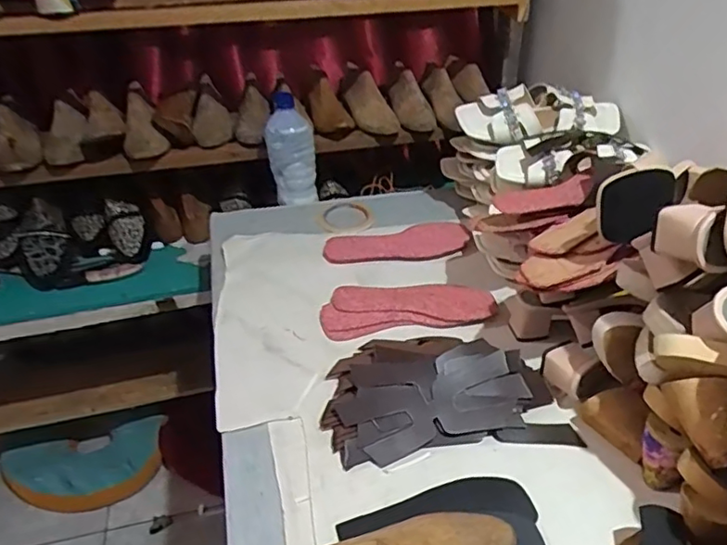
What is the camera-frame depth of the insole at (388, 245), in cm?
99.6
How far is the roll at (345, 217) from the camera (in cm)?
106.5
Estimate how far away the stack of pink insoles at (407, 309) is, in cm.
87.4
